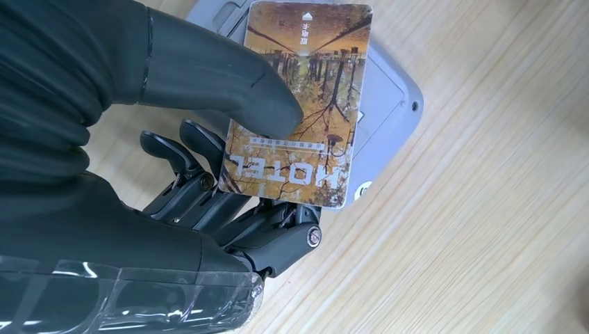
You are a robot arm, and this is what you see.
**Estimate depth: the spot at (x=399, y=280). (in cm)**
Approx. 22.5 cm

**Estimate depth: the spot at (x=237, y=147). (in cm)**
Approx. 13.5 cm

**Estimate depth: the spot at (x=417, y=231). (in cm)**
Approx. 21.7 cm

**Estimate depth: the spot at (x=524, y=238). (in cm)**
Approx. 23.2 cm

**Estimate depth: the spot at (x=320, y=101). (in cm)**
Approx. 12.7 cm

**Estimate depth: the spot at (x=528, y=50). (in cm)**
Approx. 19.2 cm

